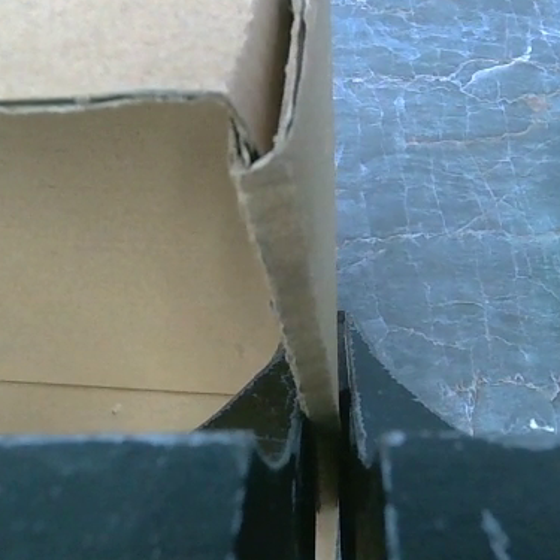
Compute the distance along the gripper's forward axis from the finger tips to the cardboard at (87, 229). About 2.4cm.
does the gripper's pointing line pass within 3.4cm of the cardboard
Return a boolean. False
